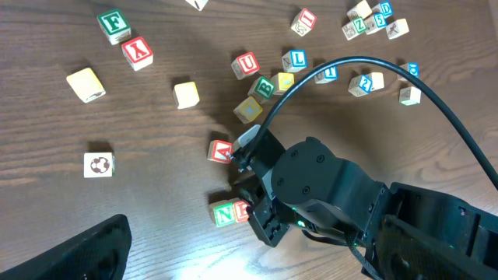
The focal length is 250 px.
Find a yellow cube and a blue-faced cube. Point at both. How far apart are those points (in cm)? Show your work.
Yellow cube: pixel (247, 110), depth ≈ 39.7 cm
Blue-faced cube: pixel (294, 61), depth ≈ 43.6 cm
Offset in the image plane ≈ 11.9 cm
Depth offset = 43.6 − 39.7 = 3.9 cm
Straight-line distance = √(offset in the image plane² + depth offset²) = √(11.9² + 3.9²) = 12.5 cm
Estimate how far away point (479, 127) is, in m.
0.686
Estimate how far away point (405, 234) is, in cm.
7.7
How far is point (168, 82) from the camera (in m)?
0.385
